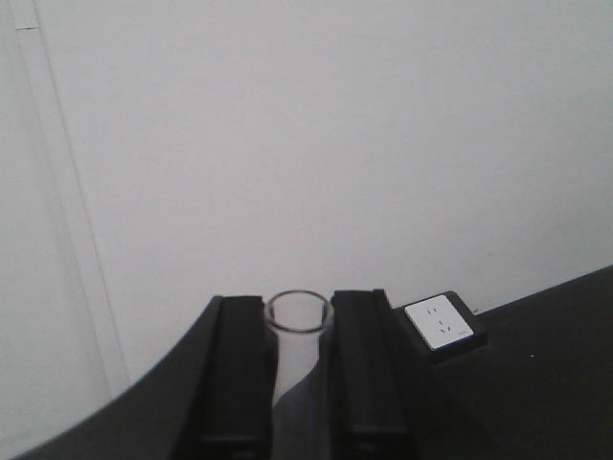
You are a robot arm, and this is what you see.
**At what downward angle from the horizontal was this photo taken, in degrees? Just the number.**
17

